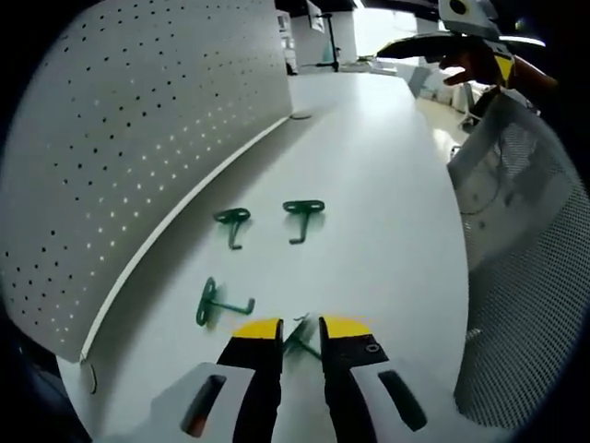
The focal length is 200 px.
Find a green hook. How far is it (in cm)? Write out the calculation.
Pixel: (306, 208)
Endpoints: (304, 200), (304, 240)
Apparent size = 240 - 200 = 40 px
True size ≈ 4.2 cm
Depth = focal length * true size / apparent size = 200 * 4.2 / 40 = 21.0 cm
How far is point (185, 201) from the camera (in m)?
0.264
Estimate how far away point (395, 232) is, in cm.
18.4
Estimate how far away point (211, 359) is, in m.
0.123
